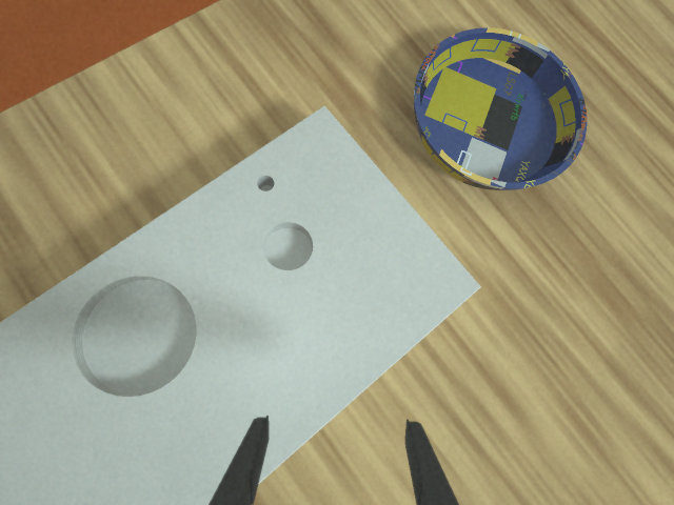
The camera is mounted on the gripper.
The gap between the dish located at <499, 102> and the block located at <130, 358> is 0.029 m.
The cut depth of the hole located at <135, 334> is 0.009 m.
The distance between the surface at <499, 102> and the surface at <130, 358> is 0.217 m.
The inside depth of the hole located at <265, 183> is 0.011 m.
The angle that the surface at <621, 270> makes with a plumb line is 90°.
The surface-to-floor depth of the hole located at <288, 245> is 0.009 m.
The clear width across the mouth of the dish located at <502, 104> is 0.083 m.
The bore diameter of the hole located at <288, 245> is 0.021 m.
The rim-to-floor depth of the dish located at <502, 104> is 0.014 m.
